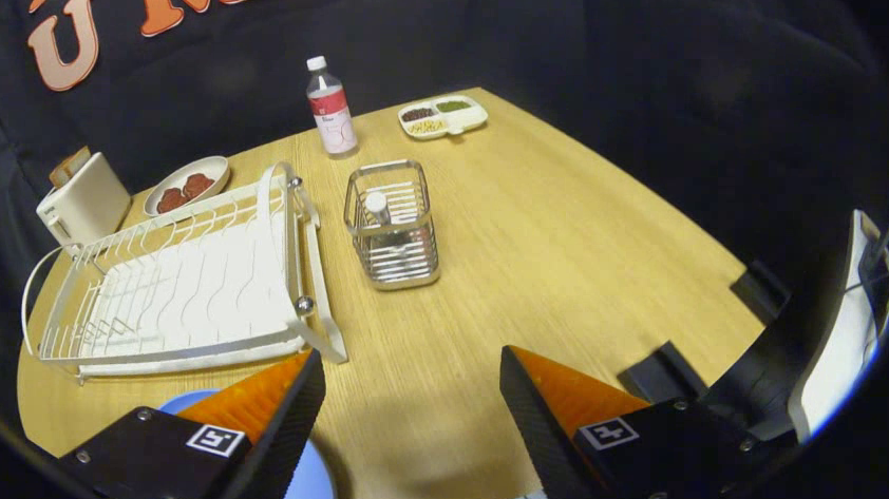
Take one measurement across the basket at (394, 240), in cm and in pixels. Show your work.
True span ≈ 6.8 cm
Edges: (349, 233), (431, 219)
Span in the image = √((431 − 349)² + (233 − 219)²) = 83 px
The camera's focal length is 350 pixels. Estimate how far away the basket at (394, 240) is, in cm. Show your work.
Depth = focal length × true span ÷ span in the image = 350 × 6.8 ÷ 83 = 28.7 cm
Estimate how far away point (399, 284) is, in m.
0.299
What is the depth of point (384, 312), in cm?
28.7
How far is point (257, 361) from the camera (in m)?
0.259
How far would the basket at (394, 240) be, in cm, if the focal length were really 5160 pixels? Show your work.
Depth = focal length × true span ÷ span in the image = 5160 × 6.8 ÷ 83 = 422.7 cm
